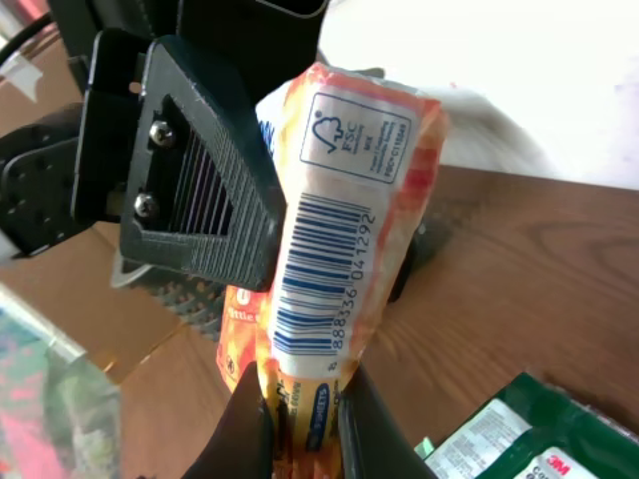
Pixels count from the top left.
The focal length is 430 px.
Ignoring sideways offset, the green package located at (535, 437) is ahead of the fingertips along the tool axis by 178mm.
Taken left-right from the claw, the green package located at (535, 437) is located 194mm to the right.
